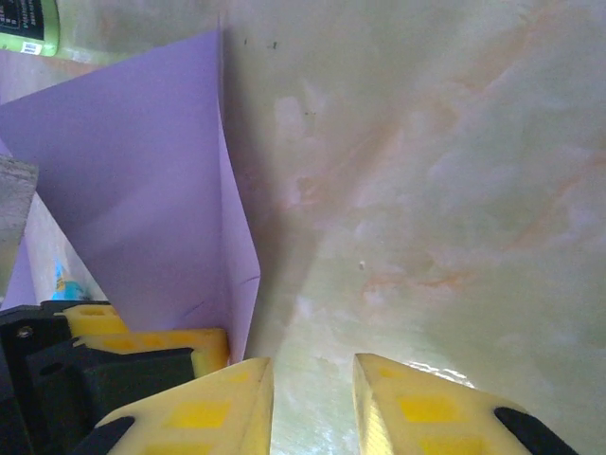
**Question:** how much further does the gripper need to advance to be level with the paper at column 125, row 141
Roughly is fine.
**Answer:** 0.07 m

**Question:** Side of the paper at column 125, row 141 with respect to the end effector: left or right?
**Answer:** left

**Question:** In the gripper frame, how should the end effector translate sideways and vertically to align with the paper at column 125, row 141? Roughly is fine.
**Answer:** 0.07 m left, then 0.04 m up

